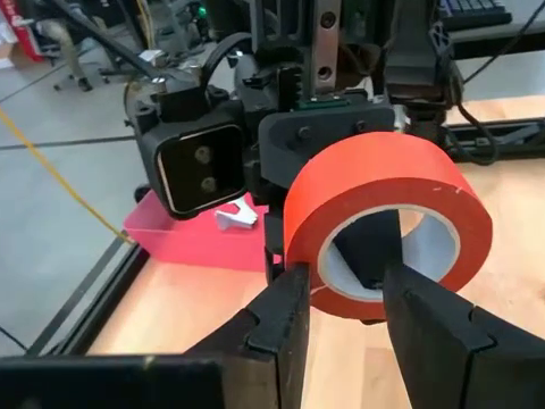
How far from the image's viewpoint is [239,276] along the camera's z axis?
1.435ft

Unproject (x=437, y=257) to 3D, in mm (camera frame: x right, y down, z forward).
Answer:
(55, 18, 117)

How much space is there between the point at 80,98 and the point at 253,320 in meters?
4.91

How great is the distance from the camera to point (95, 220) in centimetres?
230.5

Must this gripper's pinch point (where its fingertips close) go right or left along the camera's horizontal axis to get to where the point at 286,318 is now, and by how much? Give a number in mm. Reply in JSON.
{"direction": "left", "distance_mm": 18}

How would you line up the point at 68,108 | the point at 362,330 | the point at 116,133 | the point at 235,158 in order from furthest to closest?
the point at 68,108, the point at 116,133, the point at 362,330, the point at 235,158

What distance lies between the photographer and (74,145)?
330.5 cm

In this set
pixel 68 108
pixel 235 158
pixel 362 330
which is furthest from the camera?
pixel 68 108

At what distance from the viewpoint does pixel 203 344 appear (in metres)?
0.06

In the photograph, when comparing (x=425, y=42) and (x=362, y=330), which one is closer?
(x=362, y=330)

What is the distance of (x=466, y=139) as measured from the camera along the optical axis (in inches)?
19.68

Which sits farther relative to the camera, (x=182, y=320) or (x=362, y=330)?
(x=182, y=320)

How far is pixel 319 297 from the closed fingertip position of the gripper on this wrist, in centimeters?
1.3

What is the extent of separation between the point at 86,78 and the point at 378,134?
5359 millimetres

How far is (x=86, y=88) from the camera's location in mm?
4540

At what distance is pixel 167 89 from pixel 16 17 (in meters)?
5.68

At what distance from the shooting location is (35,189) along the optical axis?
284.4 centimetres

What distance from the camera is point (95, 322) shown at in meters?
0.43

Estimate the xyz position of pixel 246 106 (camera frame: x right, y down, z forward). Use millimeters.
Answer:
(-11, -46, 173)

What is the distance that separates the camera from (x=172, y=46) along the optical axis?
4.38 metres

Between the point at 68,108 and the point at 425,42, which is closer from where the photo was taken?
the point at 425,42

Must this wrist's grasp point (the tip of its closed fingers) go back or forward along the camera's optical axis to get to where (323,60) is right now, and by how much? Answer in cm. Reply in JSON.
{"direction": "forward", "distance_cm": 4.0}

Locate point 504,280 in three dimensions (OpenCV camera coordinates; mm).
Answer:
(226, 74, 334)

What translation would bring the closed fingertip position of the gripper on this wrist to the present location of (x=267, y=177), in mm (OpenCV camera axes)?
(-23, -32, 52)

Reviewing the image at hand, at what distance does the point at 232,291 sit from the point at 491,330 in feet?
1.24

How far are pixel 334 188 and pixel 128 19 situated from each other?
4767 millimetres

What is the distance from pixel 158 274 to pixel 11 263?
7.151 ft
